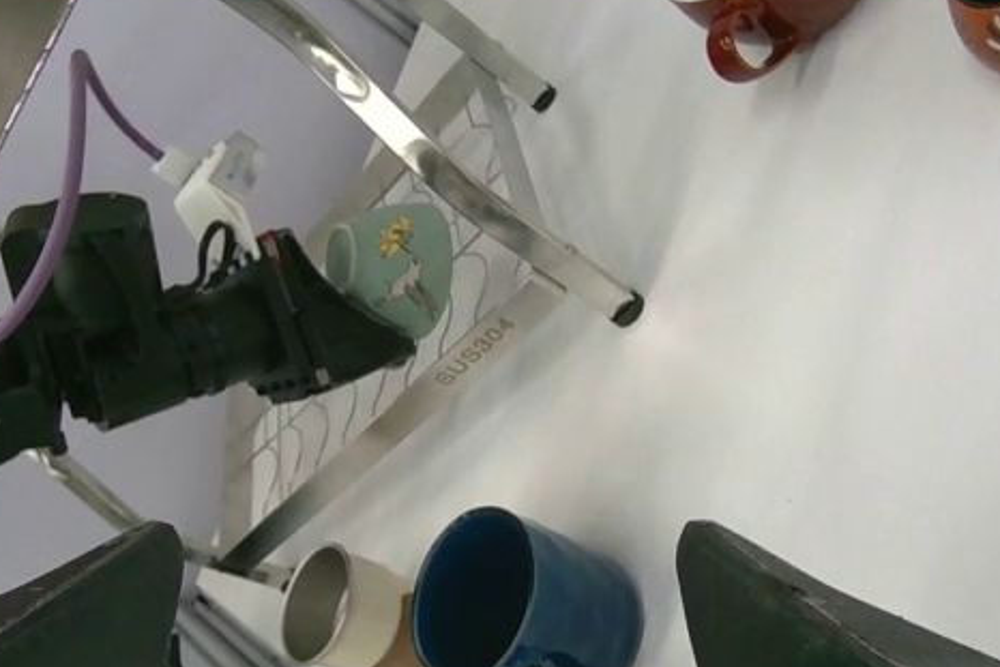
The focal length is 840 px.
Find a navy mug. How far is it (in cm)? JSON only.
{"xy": [531, 616], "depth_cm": 37.4}
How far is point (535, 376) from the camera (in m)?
0.572
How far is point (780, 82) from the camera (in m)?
0.494
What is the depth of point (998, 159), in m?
0.371
